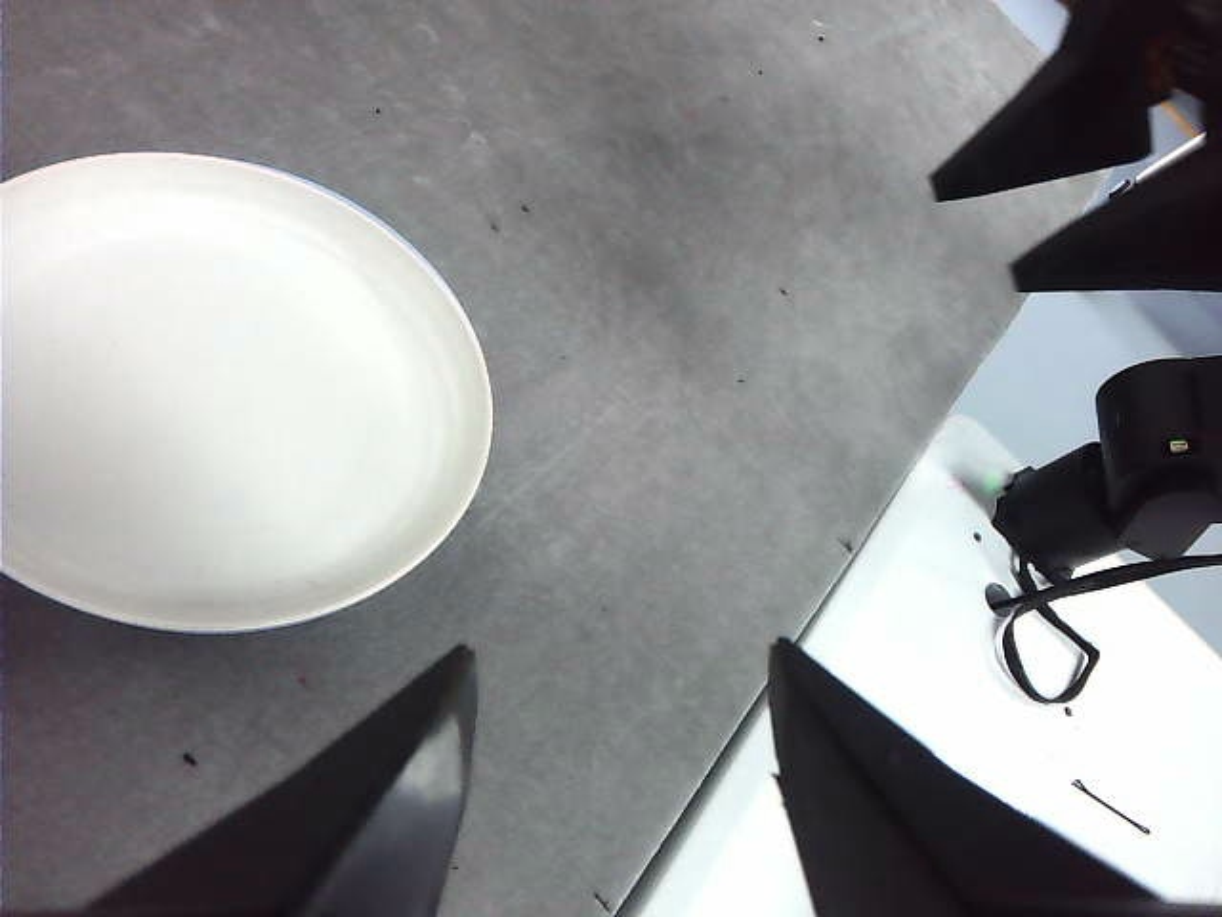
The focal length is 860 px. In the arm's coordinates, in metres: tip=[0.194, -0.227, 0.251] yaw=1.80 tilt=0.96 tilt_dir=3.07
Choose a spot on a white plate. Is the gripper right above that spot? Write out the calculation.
White plate: at (212, 392)
Where the gripper would land: (375, 855)
Error right in the image ≈ -0.087 m
Error up in the image ≈ 0.159 m
Image right, in the arm's axes = (cos(yaw), sin(yaw)) = (cos(1.80), sin(1.80)) = (-0.227, 0.974)
Image up, in the arm's axes = (-sin(yaw), cos(yaw)) = (-0.974, -0.227)
Move = error right × image right + error up × image up = -0.087 × (-0.227, 0.974) + 0.159 × (-0.974, -0.227) = (-0.135, -0.121) m
New position = tip + move = (0.194, -0.227) + (-0.135, -0.121) = (0.059, -0.348) m
Length of the move = √((-0.135)² + (-0.121)²) = 0.181 m
Lined up (within 0.02 m)? 0.181 ≥ 0.02, so no
